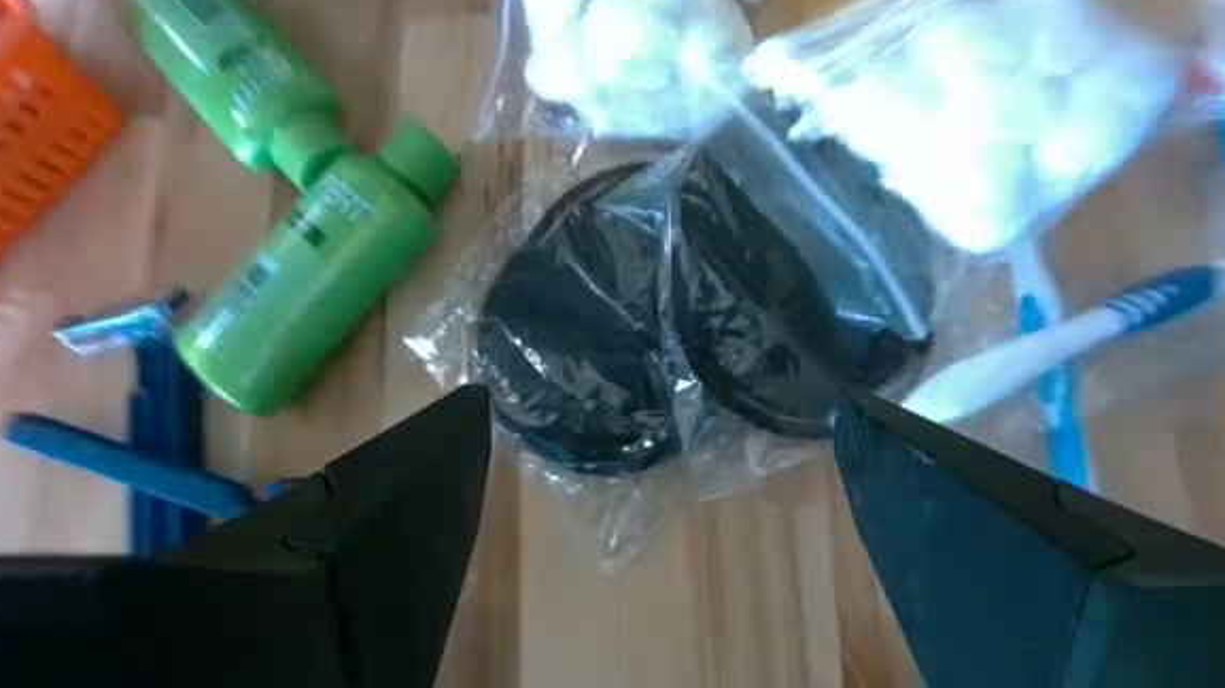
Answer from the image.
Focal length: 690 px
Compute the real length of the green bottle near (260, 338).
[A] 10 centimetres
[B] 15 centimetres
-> A
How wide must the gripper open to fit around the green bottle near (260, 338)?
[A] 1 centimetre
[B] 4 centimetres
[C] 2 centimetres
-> B
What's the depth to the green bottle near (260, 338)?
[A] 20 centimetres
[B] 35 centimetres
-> A
